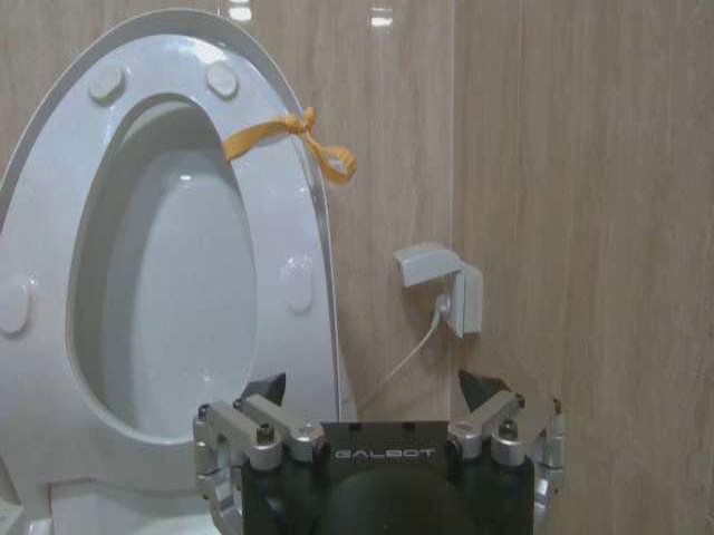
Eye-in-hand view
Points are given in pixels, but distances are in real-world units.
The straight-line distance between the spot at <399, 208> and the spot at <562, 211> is 0.35 meters.
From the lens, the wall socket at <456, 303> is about 0.69 meters away.
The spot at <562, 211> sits 0.46 meters from the camera.
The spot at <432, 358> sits 0.77 meters from the camera.
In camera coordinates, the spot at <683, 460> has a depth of 0.32 meters.
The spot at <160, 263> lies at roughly 0.46 meters from the camera.
